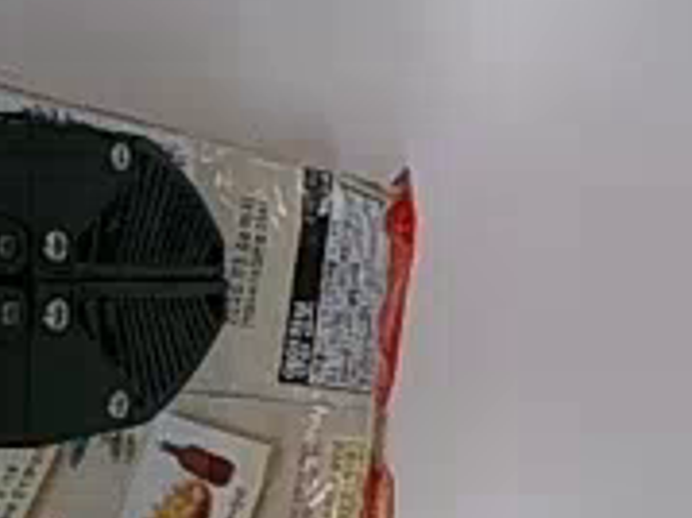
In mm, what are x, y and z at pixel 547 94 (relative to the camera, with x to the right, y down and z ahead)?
(83, -68, 340)

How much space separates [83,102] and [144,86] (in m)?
0.02

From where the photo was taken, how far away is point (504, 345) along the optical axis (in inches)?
12.70

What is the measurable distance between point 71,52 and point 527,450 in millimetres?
212

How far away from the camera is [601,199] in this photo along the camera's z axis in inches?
13.79

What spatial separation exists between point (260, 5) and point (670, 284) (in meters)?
0.22

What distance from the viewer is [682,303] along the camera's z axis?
0.37 metres

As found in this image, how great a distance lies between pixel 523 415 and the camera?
1.064 ft

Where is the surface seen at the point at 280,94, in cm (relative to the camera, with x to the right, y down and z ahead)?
(-2.1, -5.4, 28.7)

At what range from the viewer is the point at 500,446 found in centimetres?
31.9

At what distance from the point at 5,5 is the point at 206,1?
0.188 feet

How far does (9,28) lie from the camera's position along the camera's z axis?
252 mm

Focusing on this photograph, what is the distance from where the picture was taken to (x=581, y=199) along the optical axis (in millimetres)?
346

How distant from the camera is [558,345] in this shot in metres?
0.34

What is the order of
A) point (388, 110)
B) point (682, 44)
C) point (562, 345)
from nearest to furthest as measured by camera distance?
point (388, 110), point (562, 345), point (682, 44)

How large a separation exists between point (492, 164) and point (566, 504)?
142 millimetres

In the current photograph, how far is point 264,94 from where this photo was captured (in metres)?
0.28

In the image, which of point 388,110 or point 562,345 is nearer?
point 388,110

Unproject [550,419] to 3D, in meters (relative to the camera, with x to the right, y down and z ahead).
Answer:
(0.083, 0.065, 0.331)

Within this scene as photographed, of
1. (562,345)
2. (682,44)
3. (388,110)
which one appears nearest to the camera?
(388,110)

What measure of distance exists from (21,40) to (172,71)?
0.04m

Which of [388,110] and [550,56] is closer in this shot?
[388,110]
